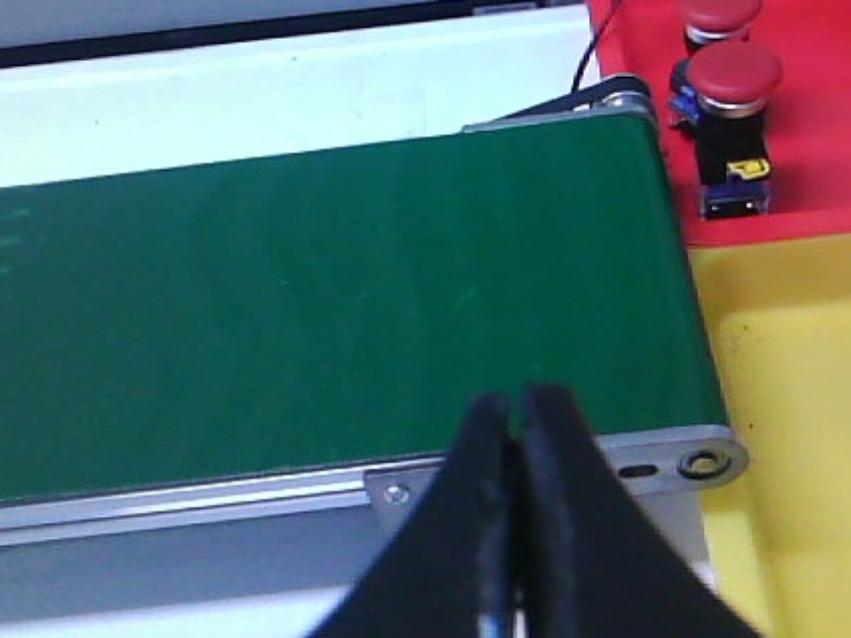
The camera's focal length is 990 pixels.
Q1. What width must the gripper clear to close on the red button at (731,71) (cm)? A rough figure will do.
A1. 4

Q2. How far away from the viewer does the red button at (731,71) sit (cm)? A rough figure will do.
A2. 40

